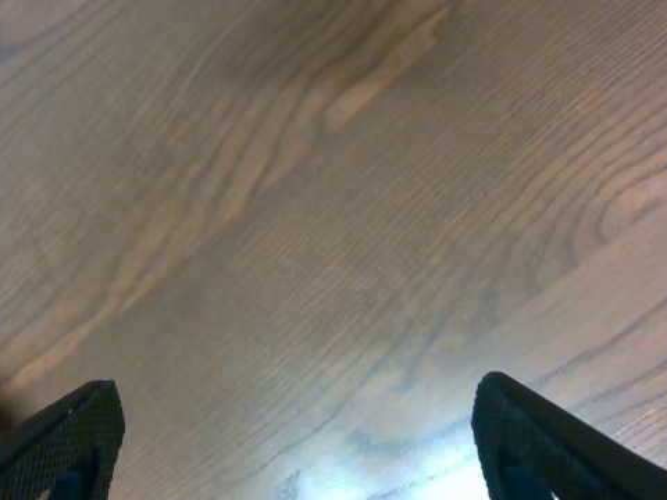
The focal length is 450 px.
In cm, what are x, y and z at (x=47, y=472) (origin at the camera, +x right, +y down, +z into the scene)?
(-4.5, 3.5, 6.7)

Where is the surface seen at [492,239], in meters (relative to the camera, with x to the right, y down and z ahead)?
(0.108, -0.007, 0.320)

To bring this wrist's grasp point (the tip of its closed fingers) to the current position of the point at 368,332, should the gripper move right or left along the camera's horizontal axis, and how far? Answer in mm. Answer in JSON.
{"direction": "right", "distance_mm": 33}

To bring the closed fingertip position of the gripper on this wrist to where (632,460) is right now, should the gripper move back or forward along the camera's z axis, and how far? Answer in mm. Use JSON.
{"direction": "back", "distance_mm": 33}

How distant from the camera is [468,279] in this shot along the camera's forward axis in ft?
1.055

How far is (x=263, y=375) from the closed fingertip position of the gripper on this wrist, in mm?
257

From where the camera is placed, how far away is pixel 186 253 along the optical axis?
0.351m

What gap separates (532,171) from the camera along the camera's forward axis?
1.044 feet

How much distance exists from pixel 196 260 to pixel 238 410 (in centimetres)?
12.1

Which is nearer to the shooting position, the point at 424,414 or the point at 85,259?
the point at 424,414

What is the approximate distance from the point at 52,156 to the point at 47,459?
1.257 feet

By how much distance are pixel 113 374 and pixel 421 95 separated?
326 millimetres

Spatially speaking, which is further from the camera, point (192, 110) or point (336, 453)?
point (192, 110)

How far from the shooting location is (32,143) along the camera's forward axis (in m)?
0.375

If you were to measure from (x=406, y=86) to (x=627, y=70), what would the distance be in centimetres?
14.2

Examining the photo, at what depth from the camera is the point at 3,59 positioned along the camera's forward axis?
0.383 meters

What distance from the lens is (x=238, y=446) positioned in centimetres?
34.1

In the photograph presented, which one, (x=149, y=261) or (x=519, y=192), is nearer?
(x=519, y=192)

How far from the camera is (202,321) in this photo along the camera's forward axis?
348 mm

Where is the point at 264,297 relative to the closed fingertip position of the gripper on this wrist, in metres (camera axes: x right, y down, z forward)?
(-0.045, 0.002, 0.247)

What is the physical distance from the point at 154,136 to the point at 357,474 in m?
0.305

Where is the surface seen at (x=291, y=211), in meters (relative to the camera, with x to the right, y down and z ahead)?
(-0.033, -0.029, 0.341)

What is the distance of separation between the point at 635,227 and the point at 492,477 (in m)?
0.281

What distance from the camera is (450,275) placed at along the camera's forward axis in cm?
32.3

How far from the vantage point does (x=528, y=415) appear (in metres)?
0.075
